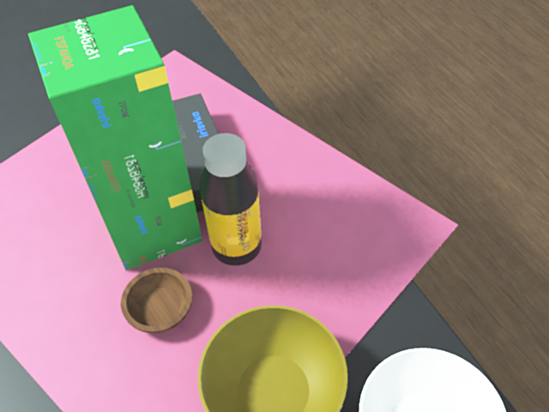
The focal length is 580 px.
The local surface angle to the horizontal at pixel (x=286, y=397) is 0°.
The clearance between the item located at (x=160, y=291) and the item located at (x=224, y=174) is 3.5 cm.
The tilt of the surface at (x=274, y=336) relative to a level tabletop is 42°.
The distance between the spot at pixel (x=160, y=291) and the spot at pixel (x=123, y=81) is 19.3 cm.
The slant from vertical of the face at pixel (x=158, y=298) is 90°.
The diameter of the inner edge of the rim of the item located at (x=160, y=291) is 4.7 cm.
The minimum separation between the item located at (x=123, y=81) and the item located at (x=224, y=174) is 0.8 cm.
